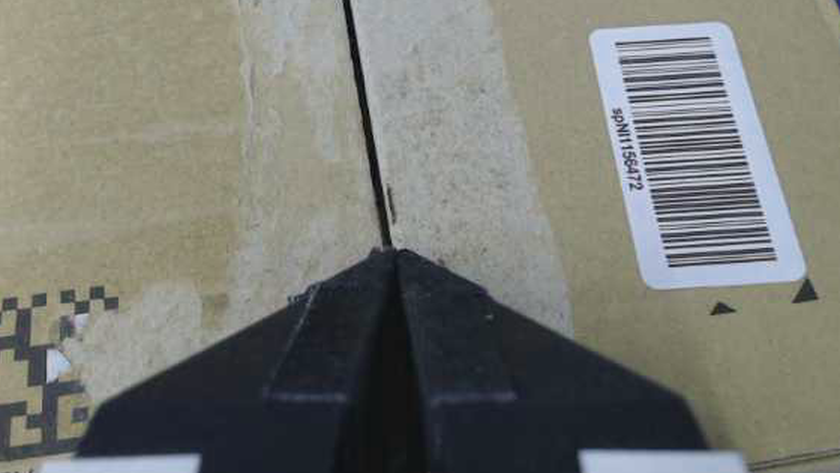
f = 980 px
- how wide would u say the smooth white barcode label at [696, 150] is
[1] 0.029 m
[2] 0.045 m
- [1]
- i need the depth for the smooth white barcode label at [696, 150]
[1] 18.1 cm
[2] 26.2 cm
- [1]
